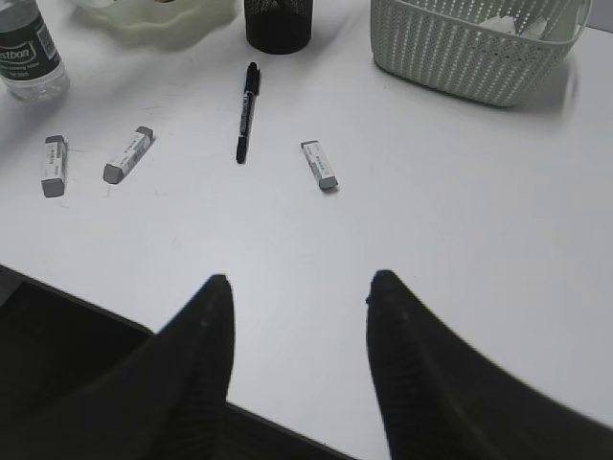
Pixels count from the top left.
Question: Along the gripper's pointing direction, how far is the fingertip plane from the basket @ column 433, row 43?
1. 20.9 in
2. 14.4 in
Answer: 2

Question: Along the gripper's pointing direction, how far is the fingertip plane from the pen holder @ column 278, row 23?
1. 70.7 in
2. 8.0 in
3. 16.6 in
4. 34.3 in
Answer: 3

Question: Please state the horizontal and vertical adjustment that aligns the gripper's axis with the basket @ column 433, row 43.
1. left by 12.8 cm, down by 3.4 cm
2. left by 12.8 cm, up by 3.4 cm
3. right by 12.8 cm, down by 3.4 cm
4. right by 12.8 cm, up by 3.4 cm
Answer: 4

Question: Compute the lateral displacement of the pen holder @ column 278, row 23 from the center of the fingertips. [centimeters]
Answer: Left by 1.8 cm.

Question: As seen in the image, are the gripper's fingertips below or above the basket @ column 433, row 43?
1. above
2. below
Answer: 2

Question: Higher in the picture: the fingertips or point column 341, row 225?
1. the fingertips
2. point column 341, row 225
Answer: 2

